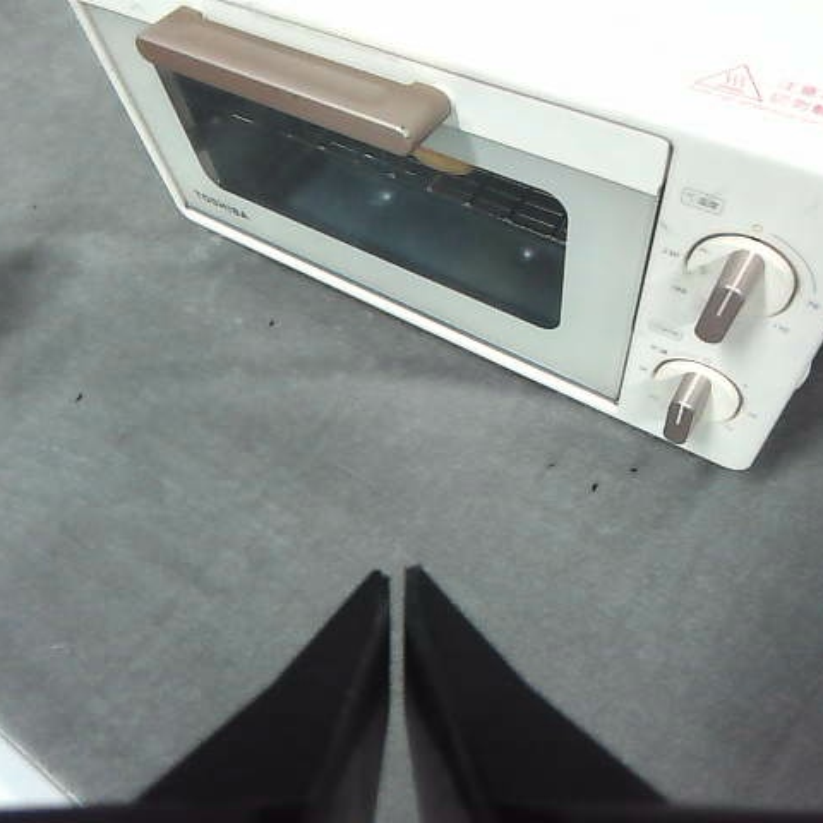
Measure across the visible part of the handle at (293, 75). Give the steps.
Real size ≈ 2.5 cm
Opposite edges: (281, 112), (301, 51)
Size in the image = √((301 − 281)² + (112 − 51)²) = 64 px
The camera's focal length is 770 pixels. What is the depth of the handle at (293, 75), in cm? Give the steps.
Depth = focal length × real size / size in the image = 770 × 2.5 / 64 = 30.1 cm
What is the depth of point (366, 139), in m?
0.281
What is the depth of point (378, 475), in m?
0.416
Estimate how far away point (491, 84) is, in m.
0.263
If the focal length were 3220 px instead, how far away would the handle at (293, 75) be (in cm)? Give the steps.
Depth = focal length × real size / size in the image = 3220 × 2.5 / 64 = 125.8 cm
